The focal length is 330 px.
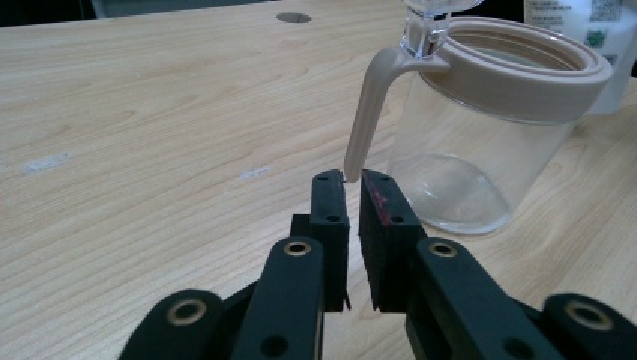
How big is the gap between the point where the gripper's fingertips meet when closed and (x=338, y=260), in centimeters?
3.7

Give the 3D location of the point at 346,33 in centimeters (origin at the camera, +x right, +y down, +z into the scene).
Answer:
(3.6, -19.3, 42.7)

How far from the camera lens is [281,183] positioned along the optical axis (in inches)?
7.95

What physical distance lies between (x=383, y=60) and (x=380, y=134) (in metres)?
0.119

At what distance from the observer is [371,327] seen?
0.456 feet

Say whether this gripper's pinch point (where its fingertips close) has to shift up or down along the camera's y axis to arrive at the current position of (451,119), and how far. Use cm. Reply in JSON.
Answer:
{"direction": "up", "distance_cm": 3.5}

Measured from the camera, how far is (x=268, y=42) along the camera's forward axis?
37.9cm

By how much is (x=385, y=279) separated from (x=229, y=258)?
0.100 m

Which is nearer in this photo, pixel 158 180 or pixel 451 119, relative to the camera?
pixel 451 119

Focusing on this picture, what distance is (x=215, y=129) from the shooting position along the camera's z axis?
239 mm

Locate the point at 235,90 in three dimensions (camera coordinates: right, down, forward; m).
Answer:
(-0.073, -0.079, 0.285)

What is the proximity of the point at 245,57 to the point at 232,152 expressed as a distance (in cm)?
16.2

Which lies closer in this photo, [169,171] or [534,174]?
[534,174]

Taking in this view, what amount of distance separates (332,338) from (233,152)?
0.447 ft

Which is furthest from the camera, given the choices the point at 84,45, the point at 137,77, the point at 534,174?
the point at 84,45

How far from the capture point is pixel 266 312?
0.055 m

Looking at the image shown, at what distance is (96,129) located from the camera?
22.6cm

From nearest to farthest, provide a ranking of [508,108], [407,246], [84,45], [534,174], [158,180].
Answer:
[407,246]
[508,108]
[534,174]
[158,180]
[84,45]

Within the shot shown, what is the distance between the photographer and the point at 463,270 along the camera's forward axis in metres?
0.065

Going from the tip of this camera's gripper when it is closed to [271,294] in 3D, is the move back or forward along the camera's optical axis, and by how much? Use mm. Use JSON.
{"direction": "back", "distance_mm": 55}

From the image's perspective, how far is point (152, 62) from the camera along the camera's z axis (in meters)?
0.314

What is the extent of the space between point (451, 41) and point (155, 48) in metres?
0.314

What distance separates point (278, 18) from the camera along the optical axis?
17.69 inches

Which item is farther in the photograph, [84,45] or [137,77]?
[84,45]

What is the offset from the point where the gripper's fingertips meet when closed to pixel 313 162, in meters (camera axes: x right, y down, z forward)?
(-0.013, -0.019, 0.106)

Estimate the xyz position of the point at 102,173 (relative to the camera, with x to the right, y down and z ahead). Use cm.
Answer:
(-13.0, -0.4, 19.5)

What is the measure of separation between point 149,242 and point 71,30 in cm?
33.2
